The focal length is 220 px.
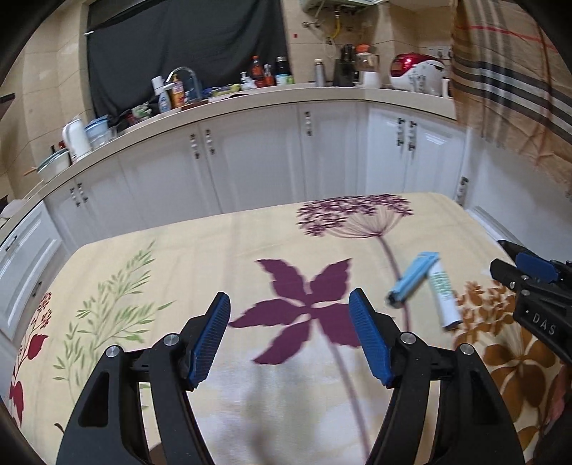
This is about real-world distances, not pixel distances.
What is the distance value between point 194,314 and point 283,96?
0.895m

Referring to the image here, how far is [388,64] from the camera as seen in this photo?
0.910m

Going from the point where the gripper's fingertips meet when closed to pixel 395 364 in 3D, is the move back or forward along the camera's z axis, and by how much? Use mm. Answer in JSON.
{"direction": "back", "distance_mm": 70}

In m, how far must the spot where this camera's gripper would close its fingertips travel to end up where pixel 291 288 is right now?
0.071

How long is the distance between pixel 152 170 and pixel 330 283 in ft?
3.257

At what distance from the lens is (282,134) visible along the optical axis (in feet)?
2.955

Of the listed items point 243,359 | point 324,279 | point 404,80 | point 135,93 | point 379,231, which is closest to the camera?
point 243,359

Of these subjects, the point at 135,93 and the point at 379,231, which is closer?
the point at 379,231

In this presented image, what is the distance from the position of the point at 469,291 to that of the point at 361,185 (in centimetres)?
108.4

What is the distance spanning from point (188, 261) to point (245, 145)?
0.786 metres

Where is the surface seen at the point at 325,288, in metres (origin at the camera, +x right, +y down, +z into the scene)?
(0.034, 0.044, 0.198)

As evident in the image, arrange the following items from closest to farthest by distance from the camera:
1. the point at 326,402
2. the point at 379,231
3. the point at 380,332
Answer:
the point at 380,332 → the point at 326,402 → the point at 379,231

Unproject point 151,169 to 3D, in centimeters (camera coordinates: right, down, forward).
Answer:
(-63.7, -32.8, 83.0)

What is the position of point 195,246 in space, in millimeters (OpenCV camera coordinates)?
(-123, 9, 269)

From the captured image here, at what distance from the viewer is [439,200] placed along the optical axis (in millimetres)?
290

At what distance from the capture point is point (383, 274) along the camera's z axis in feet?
0.658

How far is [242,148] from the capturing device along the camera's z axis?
899 millimetres

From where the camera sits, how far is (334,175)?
108.6 cm

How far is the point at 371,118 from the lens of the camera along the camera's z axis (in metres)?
0.879

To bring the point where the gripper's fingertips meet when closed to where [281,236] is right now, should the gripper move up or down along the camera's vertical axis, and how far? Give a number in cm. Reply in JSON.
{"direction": "up", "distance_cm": 3.9}

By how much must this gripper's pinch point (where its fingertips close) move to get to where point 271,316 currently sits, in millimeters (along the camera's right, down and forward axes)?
(-15, 30, 49)

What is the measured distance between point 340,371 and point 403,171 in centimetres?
87.8

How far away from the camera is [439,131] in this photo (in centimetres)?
52.5

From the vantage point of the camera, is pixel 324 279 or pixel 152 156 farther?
pixel 152 156

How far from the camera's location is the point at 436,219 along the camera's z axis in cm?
25.5

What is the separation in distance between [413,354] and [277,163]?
1008mm
